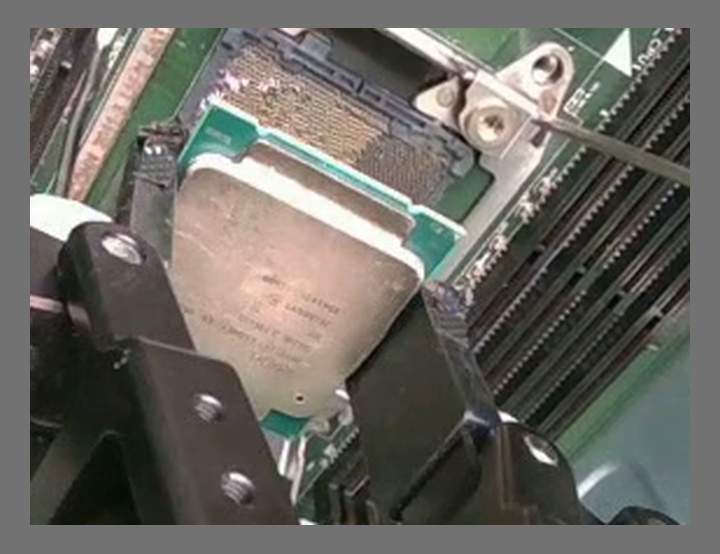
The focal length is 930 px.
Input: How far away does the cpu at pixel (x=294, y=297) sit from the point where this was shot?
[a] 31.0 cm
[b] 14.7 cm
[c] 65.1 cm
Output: b
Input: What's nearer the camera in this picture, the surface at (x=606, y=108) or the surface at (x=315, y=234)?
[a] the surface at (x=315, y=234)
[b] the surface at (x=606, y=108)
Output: a
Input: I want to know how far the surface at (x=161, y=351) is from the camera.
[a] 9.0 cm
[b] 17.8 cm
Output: a
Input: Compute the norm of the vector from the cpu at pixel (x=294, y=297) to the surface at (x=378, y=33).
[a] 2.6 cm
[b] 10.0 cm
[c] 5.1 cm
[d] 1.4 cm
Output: c
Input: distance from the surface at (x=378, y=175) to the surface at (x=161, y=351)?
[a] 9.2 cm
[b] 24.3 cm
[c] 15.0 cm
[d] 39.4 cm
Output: a
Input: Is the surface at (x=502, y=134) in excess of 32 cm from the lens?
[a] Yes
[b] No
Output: b
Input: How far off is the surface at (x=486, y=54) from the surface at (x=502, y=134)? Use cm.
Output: 1.4 cm
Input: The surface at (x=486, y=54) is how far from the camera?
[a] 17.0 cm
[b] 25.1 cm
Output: a
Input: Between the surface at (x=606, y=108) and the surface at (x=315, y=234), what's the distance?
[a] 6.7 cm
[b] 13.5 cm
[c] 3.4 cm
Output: a
